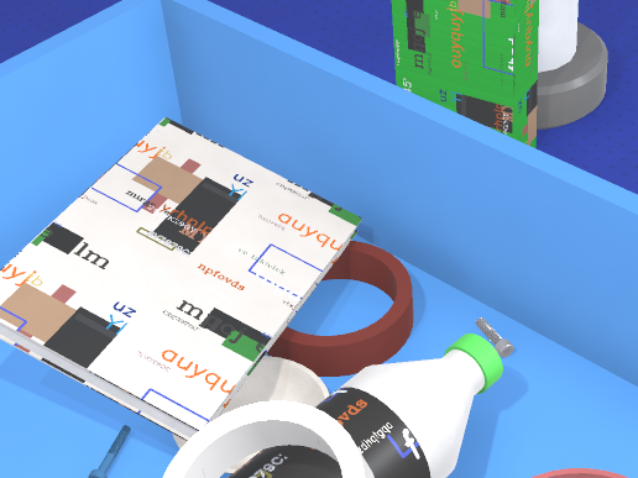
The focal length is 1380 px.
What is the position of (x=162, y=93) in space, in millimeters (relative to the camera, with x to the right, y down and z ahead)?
(-105, -98, 938)

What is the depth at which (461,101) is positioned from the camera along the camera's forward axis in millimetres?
902

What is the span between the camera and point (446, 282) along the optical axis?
32.87 inches

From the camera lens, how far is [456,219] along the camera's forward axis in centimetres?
79.6

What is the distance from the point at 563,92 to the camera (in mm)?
936

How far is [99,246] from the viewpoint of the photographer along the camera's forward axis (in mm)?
765

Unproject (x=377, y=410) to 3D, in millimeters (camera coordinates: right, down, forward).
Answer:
(28, 83, 665)

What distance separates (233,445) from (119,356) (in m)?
0.118

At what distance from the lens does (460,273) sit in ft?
2.692

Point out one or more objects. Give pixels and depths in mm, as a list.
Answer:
- bolt (99, 473): 729 mm
- book (167, 277): 761 mm
- bottle (388, 432): 659 mm

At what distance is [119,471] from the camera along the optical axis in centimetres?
74.1

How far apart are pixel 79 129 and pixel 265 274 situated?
0.192m

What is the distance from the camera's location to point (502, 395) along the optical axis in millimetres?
760
